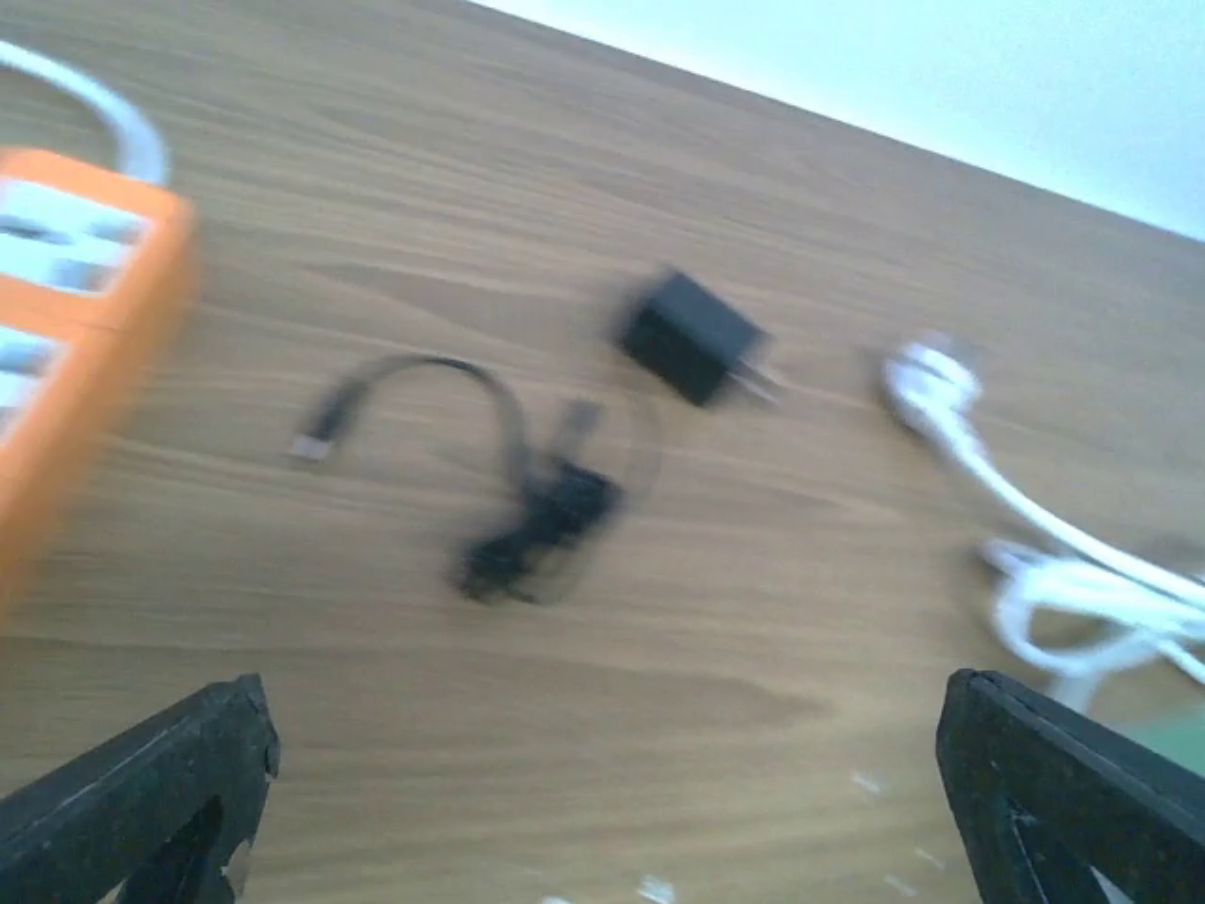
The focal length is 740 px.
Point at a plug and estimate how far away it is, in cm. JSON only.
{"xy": [680, 330], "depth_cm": 27.2}
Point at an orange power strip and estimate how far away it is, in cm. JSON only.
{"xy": [98, 249], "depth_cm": 19.9}
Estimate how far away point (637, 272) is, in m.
0.325
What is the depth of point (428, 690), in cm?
20.0
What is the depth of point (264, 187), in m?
0.274
